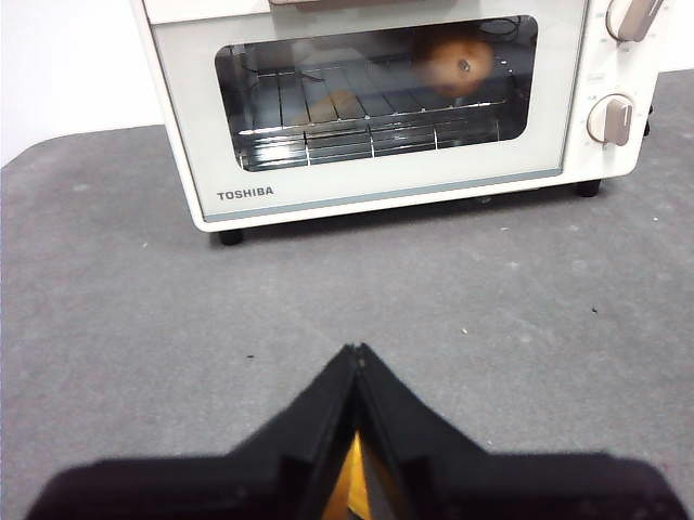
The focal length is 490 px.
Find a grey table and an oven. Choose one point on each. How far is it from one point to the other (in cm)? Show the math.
Grey table: at (130, 304), depth: about 36.4 cm
Oven: at (378, 190), depth: about 39.5 cm
Difference in the image plane: about 20.5 cm
Depth difference = 39.5 - 36.4 = 3.1 cm
Straight-line distance = sqrt(difference in the image plane^2 + depth difference^2) = sqrt(20.5^2 + 3.1^2) = 20.7 cm
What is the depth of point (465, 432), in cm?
24.9
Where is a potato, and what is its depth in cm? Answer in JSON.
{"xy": [458, 63], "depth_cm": 34.8}
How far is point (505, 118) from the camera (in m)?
0.376
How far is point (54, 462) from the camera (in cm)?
25.6
